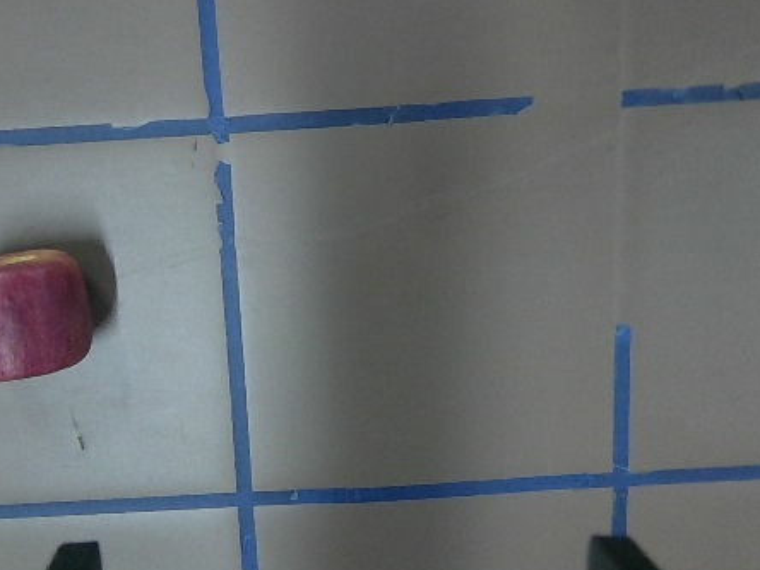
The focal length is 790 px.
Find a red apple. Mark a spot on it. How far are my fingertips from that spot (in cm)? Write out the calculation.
Where the fingertips would meet: at (340, 554), depth ≈ 16.0 cm
Red apple: at (24, 326), depth ≈ 42.3 cm
Ahead = object depth - fingertip depth = 42.3 - 16.0 = 26.3 cm
Right of the fingertips ≈ -14.7 cm
Down from the fingertips ≈ -2.8 cm
Total distance = sqrt(ahead^2 + right^2 + down^2) = sqrt(26.3^2 + (-14.7)^2 + (-2.8)^2) = 30.3 cm
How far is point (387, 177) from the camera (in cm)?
47.2
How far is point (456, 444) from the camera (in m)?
0.503
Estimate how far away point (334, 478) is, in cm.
50.9
